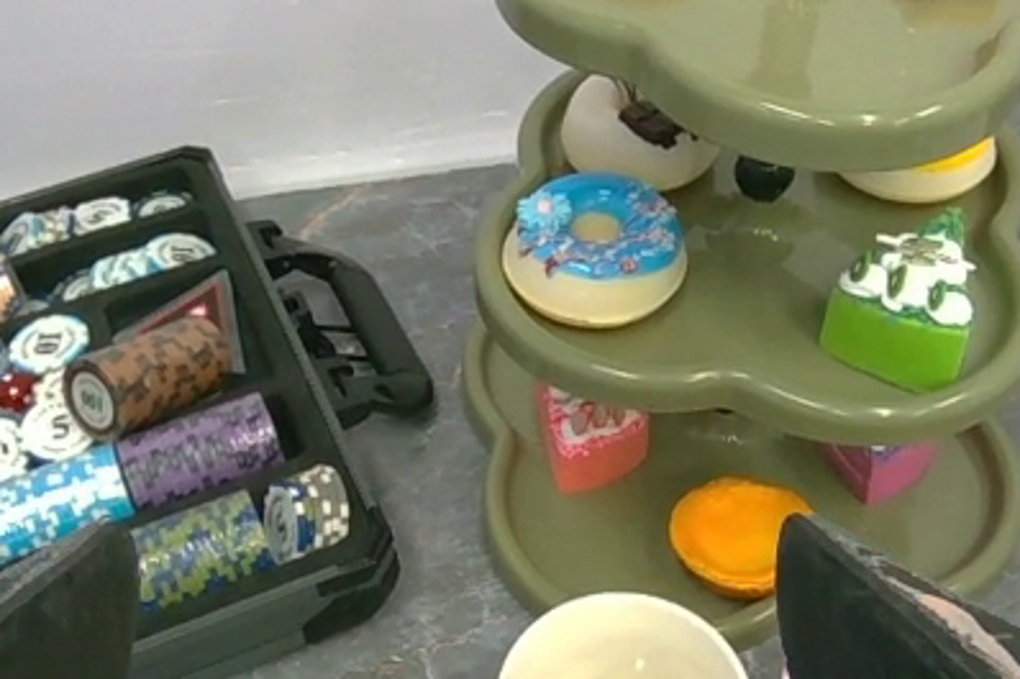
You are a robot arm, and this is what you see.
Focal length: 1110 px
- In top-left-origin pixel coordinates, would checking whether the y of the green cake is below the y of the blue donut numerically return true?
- No.
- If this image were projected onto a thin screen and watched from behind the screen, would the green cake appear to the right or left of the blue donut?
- Left.
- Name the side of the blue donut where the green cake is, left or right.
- Right.
